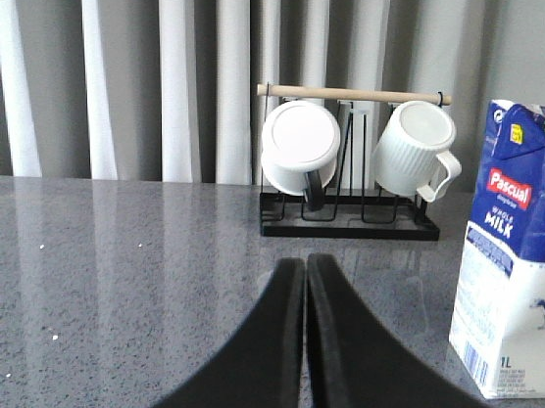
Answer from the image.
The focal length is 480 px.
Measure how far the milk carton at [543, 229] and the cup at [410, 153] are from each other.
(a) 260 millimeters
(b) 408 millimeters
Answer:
a
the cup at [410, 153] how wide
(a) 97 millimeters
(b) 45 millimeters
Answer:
a
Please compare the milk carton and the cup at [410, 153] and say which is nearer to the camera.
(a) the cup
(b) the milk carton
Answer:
b
